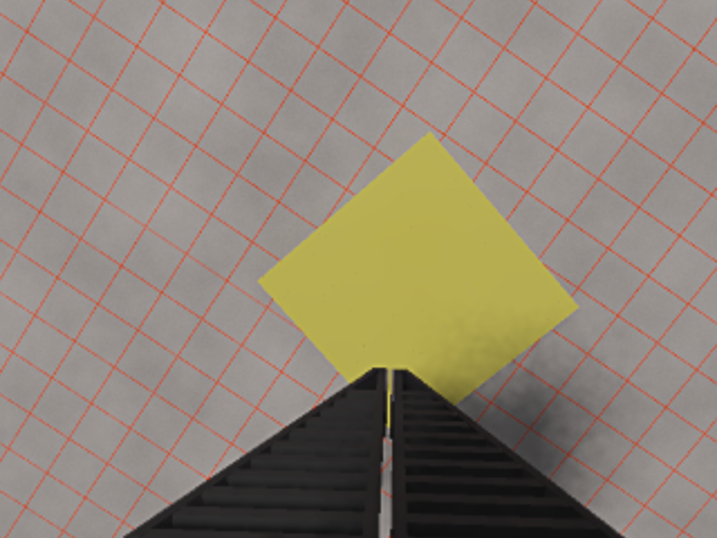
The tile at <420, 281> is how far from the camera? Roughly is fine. About 255 mm
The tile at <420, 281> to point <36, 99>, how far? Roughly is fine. About 190 mm
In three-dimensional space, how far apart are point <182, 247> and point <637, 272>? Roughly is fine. About 207 mm
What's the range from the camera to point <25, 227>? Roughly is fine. About 273 mm
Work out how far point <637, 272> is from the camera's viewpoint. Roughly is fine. About 249 mm
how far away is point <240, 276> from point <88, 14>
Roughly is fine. About 133 mm
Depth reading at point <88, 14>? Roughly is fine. About 248 mm
